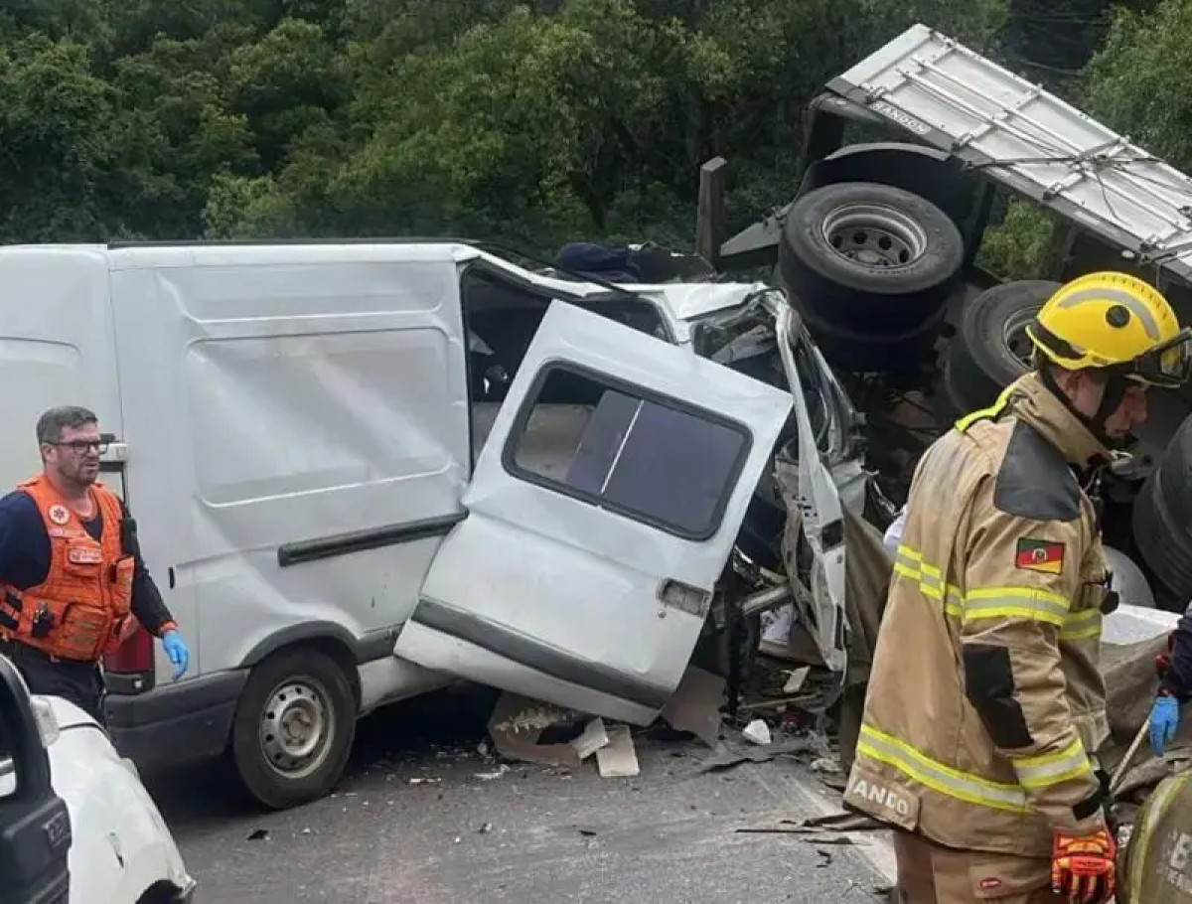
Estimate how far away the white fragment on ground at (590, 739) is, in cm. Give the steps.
Opposite edges: (573, 748), (606, 727)
Physical size ~ 16.0 cm
Size in pixels = sqrt((606 - 573)**2 + (748 - 727)**2) = 39 px
Focal length ~ 1540 px
Depth = focal length * physical size / size in pixels = 1540 * 16.0 / 39 = 631.8 cm
